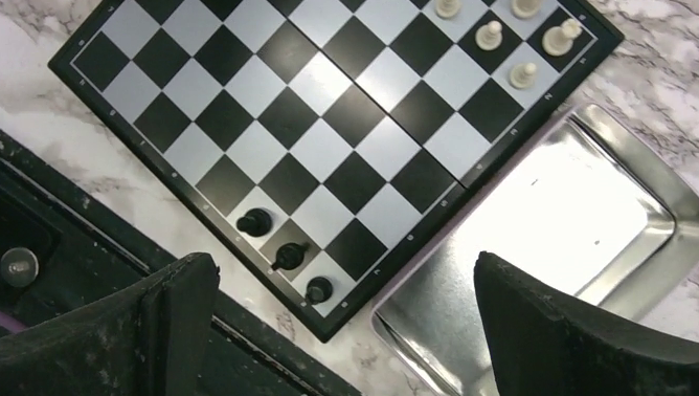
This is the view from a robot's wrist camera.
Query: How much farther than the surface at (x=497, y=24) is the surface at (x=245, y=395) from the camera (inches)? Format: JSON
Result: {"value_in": 2.2}
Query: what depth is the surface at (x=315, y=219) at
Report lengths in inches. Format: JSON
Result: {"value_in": 12.1}
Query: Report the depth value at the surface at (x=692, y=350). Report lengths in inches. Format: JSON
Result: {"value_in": 2.6}
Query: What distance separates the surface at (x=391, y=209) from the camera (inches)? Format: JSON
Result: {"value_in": 11.9}
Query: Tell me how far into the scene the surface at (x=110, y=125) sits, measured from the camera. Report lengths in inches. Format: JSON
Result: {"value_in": 12.7}
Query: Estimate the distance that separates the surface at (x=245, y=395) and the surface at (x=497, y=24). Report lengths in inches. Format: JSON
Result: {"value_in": 11.9}
